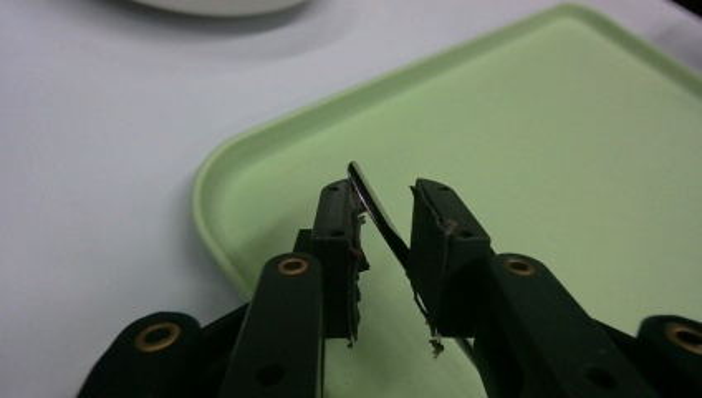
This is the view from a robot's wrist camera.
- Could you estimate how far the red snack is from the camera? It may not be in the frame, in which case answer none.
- none
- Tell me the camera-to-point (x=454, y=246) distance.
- about 75 mm
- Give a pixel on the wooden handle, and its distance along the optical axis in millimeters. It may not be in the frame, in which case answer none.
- none
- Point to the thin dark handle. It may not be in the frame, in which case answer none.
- (x=376, y=209)
